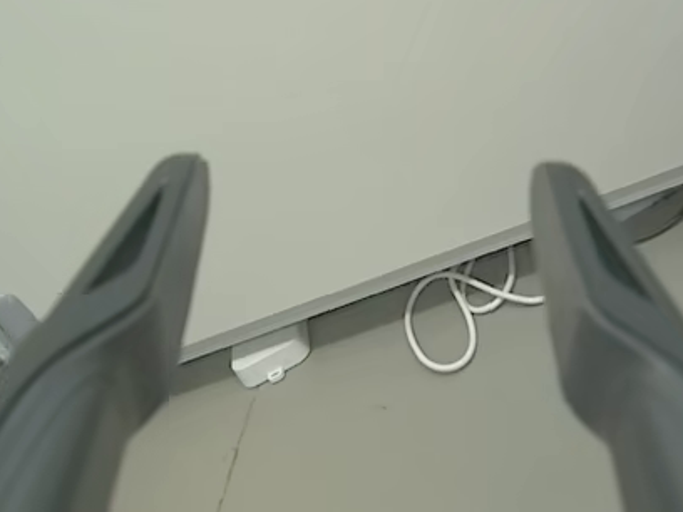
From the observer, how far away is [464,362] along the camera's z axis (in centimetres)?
86.7

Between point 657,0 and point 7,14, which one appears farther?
point 7,14

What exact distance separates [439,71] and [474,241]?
20.4cm

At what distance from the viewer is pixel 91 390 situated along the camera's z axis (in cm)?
7.9

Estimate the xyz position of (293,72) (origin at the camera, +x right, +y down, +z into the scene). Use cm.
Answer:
(-4.7, -17.4, 76.7)

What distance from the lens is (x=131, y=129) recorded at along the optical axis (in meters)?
0.83

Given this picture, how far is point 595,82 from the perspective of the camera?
738 millimetres

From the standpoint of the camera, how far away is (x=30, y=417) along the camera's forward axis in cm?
7.4

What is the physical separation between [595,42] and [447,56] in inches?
5.26

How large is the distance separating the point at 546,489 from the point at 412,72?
1.252 ft

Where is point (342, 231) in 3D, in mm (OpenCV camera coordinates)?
(0, -27, 882)

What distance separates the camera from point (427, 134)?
79.4cm

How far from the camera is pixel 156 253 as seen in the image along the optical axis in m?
0.09

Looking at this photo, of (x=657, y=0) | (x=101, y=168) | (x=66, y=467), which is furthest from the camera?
(x=101, y=168)

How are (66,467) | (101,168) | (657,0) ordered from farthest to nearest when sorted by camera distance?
(101,168) → (657,0) → (66,467)

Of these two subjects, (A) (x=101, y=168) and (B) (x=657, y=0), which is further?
(A) (x=101, y=168)

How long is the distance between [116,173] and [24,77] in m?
0.13

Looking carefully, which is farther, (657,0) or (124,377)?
(657,0)

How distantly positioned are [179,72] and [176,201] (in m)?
0.71

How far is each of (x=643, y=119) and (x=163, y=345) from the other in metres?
0.74

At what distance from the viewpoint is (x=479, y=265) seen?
3.175 feet

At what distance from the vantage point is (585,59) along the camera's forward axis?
2.381 ft

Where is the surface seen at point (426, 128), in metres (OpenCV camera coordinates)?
(0.081, -0.125, 0.789)
